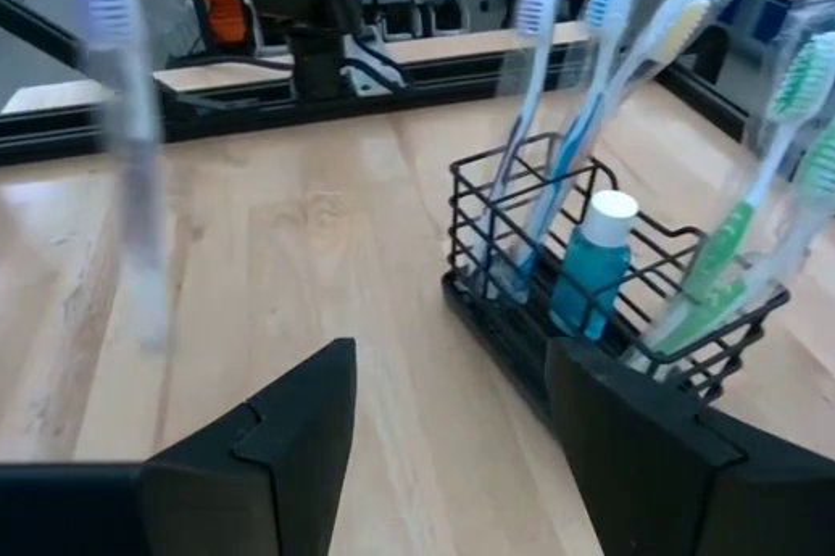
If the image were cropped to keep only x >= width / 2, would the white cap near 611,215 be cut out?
no
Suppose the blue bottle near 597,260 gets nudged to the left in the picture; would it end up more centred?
yes
